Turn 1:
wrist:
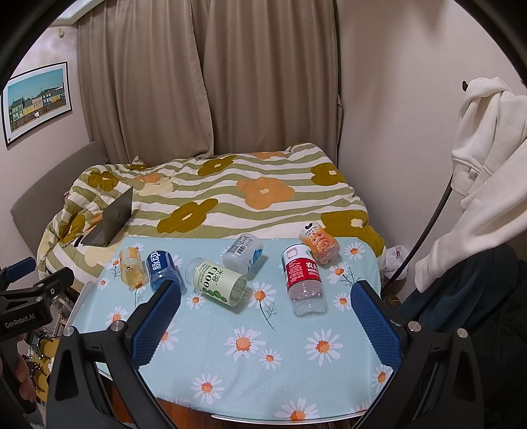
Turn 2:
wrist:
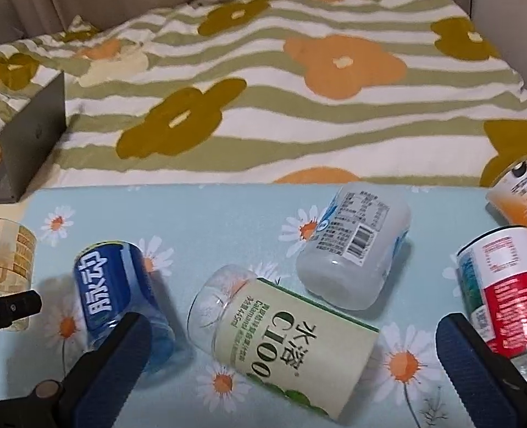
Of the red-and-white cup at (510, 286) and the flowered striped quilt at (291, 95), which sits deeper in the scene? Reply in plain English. Farther: the flowered striped quilt
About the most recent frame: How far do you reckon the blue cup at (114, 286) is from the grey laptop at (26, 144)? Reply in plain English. About 68.2cm apart.
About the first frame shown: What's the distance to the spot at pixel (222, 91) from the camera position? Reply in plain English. Depth: 123.6cm.
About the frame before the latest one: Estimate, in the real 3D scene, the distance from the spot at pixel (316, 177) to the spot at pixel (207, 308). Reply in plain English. Straight line: 94.3cm.
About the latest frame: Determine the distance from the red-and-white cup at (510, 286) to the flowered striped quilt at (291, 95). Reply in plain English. Roughly 58.2cm in a straight line.
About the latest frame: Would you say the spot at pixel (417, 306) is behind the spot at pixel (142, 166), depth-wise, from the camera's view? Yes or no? no
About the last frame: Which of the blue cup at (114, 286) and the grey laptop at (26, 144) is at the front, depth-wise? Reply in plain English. the blue cup
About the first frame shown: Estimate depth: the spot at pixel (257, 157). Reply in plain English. Close to 138.9cm.
